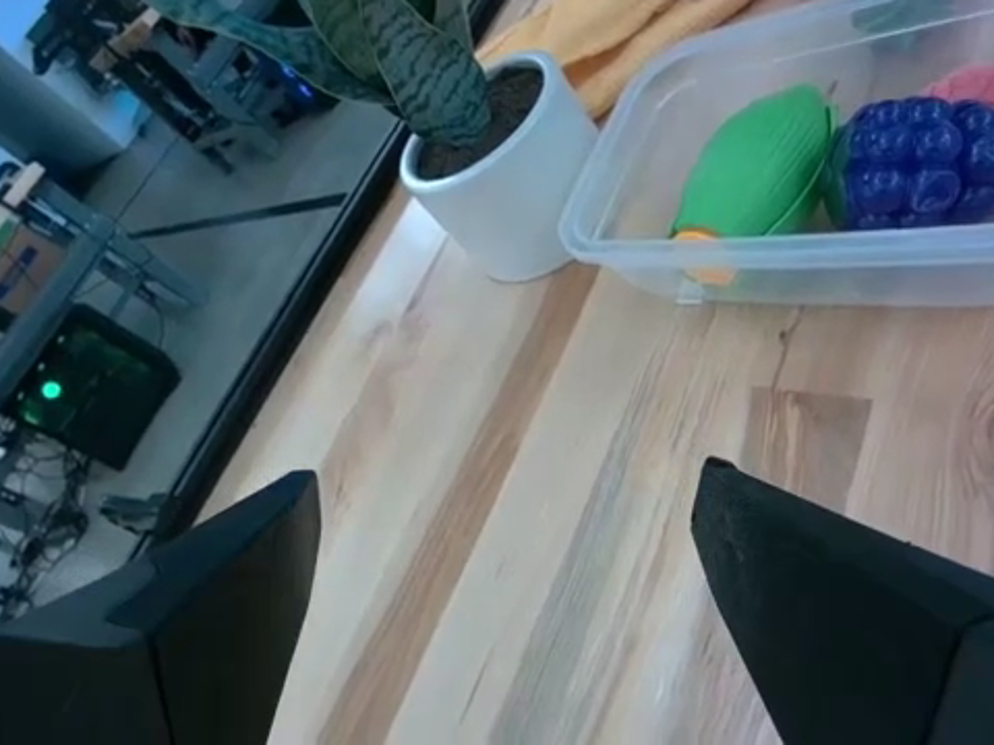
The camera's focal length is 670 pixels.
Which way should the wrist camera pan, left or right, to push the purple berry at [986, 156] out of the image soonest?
left
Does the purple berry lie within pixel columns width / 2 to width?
yes
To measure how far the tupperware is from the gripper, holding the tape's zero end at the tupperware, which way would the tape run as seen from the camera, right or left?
left
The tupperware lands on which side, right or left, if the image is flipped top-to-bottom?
right
